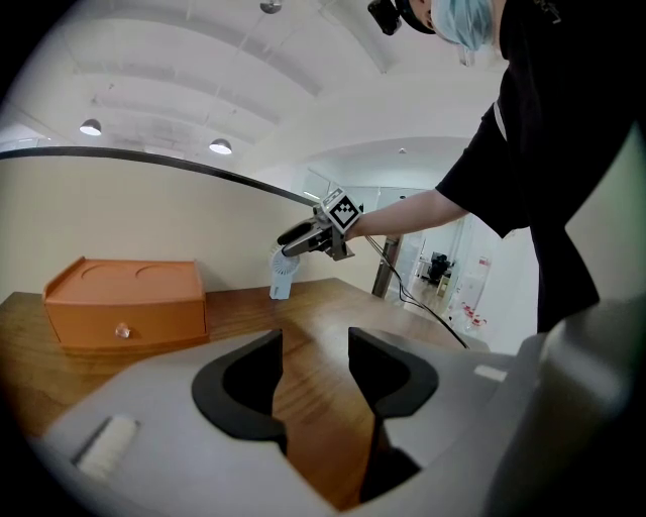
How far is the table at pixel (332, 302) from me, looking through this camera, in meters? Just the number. 0.42
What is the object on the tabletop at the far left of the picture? It is an orange box with a drawer that has a round knob.
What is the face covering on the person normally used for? It is normally worn over the nose and mouth to limit the spread of germs or keep out dust.
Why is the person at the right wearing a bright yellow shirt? The person's shirt is actually black, not bright yellow.
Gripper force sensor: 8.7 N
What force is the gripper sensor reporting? The gripper force sensor is reporting 8.7 N.
